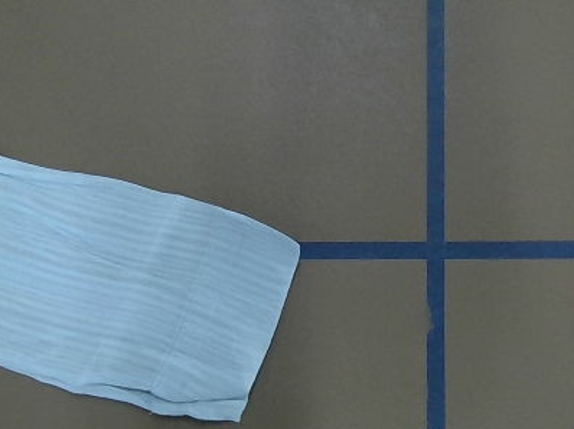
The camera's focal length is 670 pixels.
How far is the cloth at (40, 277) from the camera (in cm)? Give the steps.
Actual span ≈ 11.8 cm
Edge pixels: (10, 369), (75, 172)
Span in the image = sqrt((75 - 10)^2 + (369 - 172)^2) = 207 px
Depth = focal length * actual span / span in the image = 670 * 11.8 / 207 = 38.2 cm
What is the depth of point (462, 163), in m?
0.37
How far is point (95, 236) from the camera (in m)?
0.38
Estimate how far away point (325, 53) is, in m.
0.38
